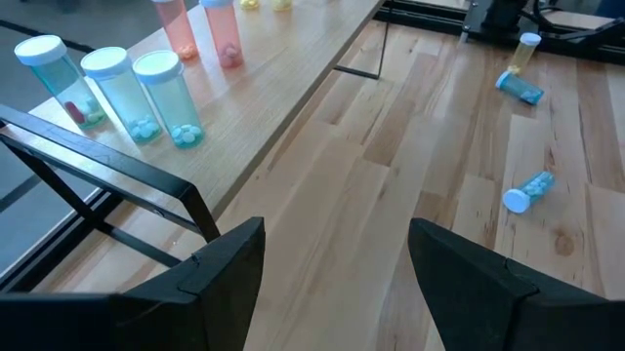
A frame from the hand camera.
Scanning this photo from top to bottom, which do you reach first, the pink bottle seen at (222, 22) or the pale blue bottle seen at (521, 196)?
A) the pale blue bottle
B) the pink bottle
B)
Copying the photo's arrangement of the pink bottle seen at (222, 22) and the pale blue bottle seen at (521, 196) onto a shelf, which side would the pale blue bottle seen at (521, 196) occupy, right or left?
A) left
B) right
B)
If a robot that mixes up left and right were told to grab the one on the left in this view, which of the pink bottle seen at (222, 22) or the pale blue bottle seen at (521, 196) would it grab?
A) the pink bottle
B) the pale blue bottle
B)
If x were measured leftward from the right edge, which of the white cap seen at (157, 67) and the image centre would have the higher x, the object or the centre?
A) the object
B) the centre
A)
If both were identical tools, which would look smaller to this wrist camera, the pale blue bottle seen at (521, 196) or the white cap seen at (157, 67)?
A) the pale blue bottle
B) the white cap
A)
